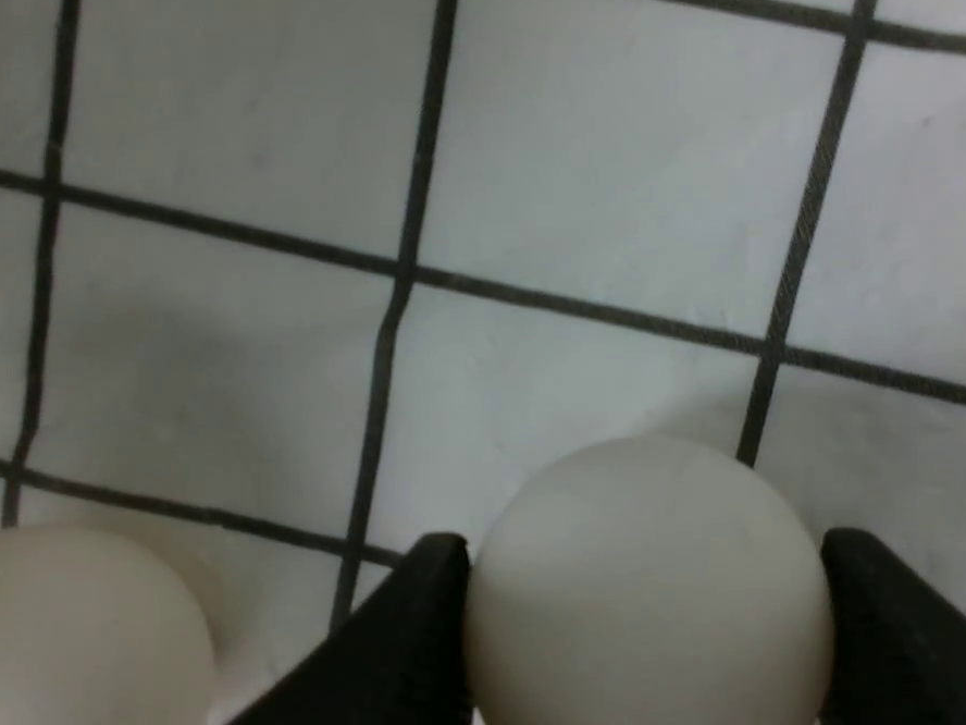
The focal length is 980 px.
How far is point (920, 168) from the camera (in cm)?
11.4
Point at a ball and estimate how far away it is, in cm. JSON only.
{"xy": [648, 614], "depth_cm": 9.6}
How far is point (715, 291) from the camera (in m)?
0.119
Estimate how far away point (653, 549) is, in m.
0.098
